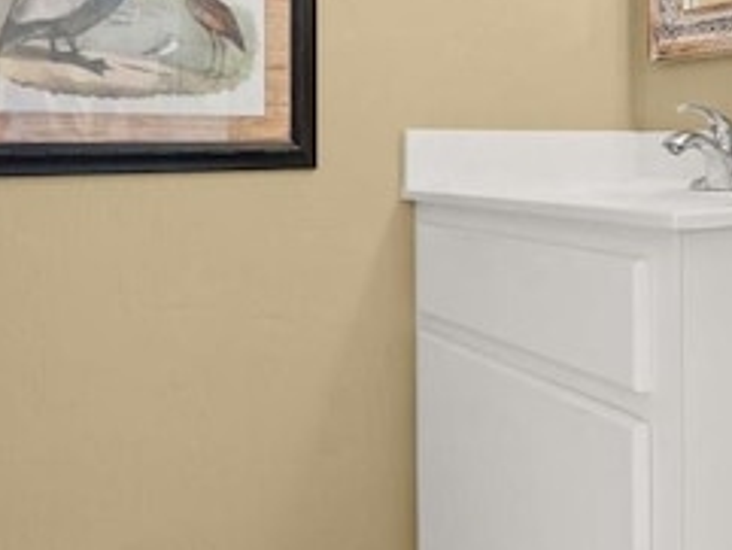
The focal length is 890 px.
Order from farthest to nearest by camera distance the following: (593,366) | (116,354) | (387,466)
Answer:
(387,466) > (116,354) > (593,366)

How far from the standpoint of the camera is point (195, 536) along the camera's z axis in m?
1.50

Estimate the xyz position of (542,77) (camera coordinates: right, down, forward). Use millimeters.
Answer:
(343, -382, 1664)

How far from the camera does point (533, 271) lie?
1244 millimetres

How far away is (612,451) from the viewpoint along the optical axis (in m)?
1.12

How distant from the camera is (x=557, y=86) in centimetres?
168

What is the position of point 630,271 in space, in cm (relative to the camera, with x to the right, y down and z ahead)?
(32, -1, 106)

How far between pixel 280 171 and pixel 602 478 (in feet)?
2.25

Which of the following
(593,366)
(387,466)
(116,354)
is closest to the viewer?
(593,366)

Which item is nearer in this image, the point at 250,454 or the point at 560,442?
the point at 560,442

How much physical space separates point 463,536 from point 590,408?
1.42 ft

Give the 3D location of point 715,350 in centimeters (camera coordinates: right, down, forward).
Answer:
(42, 9, 106)

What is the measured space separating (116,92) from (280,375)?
528mm

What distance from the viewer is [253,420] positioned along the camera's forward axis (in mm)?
1514

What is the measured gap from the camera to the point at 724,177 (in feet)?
4.71

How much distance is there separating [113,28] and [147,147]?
18 centimetres

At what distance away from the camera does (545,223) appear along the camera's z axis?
1.21 metres

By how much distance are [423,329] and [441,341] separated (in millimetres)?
70

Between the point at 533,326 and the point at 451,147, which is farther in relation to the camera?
the point at 451,147

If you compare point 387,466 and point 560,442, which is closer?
point 560,442

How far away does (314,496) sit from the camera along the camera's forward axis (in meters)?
1.59

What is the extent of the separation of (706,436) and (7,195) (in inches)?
38.5

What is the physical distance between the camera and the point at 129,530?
1445 mm
